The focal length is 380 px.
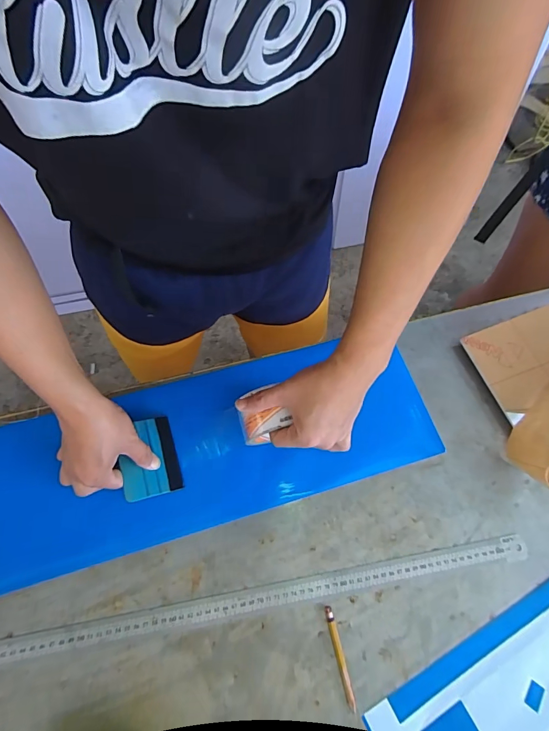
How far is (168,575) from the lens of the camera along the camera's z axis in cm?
45.1

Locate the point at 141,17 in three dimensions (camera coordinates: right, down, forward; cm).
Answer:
(-6.3, -16.5, 17.9)

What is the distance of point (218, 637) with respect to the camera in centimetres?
43.1

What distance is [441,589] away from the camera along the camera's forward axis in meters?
0.46

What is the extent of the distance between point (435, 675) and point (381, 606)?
8.4 centimetres

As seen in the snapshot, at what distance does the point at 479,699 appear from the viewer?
0.42 m

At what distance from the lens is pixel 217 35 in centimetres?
17.9

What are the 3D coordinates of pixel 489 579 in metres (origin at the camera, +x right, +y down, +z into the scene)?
(0.259, 0.257, 0.462)

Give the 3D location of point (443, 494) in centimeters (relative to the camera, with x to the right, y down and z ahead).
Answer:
(22.1, 16.8, 49.9)

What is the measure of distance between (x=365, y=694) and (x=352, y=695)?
1.5cm

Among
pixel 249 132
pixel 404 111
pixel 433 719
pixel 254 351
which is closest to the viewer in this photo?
pixel 249 132

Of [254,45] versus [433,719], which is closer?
[254,45]

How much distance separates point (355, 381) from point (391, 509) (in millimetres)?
211

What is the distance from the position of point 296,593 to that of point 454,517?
8.68 inches

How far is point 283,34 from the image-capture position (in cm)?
18.5

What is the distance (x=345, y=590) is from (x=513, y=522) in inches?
9.20

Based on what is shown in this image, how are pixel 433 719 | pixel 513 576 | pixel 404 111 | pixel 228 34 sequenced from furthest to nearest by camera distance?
pixel 513 576 → pixel 433 719 → pixel 404 111 → pixel 228 34

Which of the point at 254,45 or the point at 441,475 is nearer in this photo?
the point at 254,45

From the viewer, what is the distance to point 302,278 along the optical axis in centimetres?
53.9

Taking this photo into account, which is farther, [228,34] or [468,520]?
[468,520]

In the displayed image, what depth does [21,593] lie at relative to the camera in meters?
0.43

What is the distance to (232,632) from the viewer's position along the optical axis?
1.424 ft

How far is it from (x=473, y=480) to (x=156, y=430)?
426 millimetres
